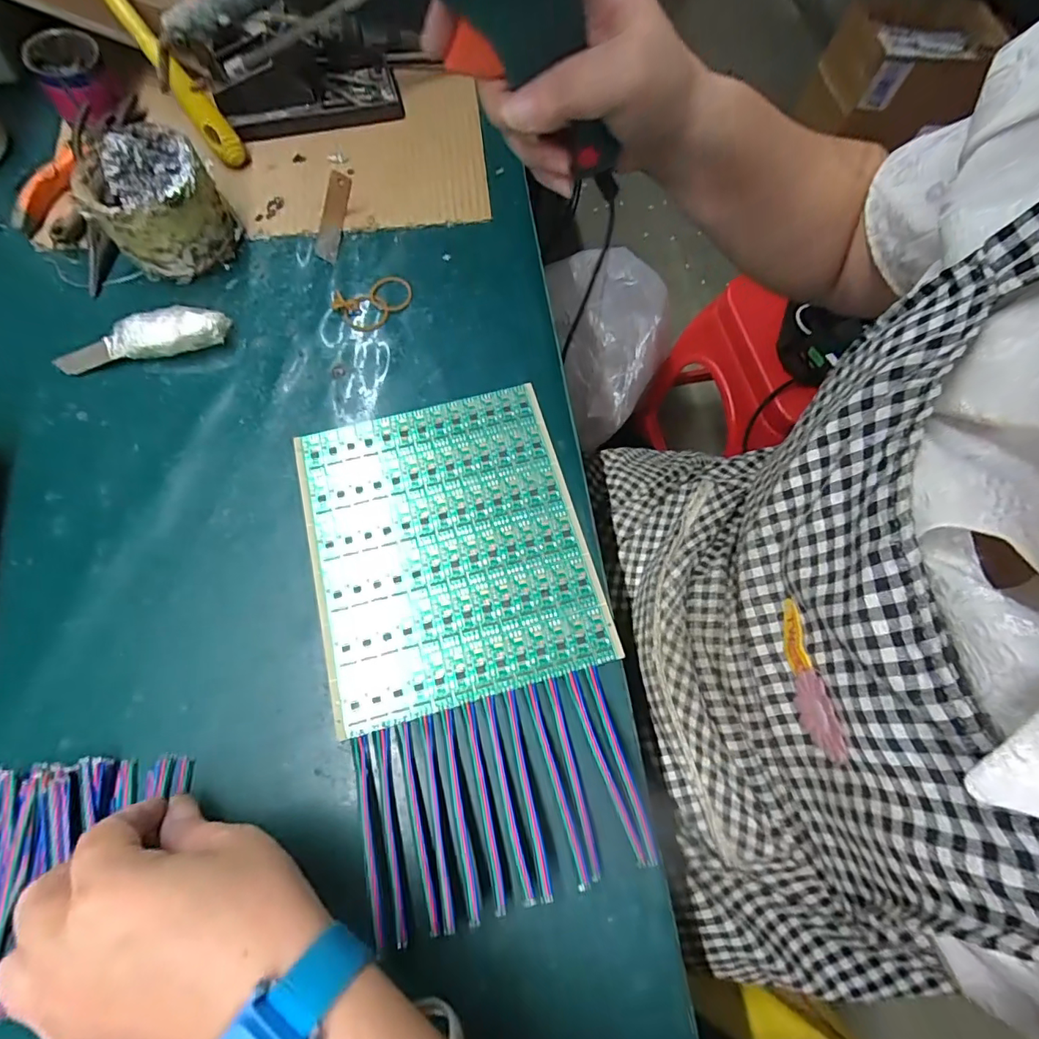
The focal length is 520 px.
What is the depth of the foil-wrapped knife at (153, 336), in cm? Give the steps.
Edges: (53, 361), (232, 325)
True span parallel to the image plane ≈ 12.7 cm
Apparent span = √((232 − 53)² + (361 − 325)²) = 183 px
Distance = focal length × true span ÷ apparent span = 520 × 12.7 ÷ 183 = 36.1 cm
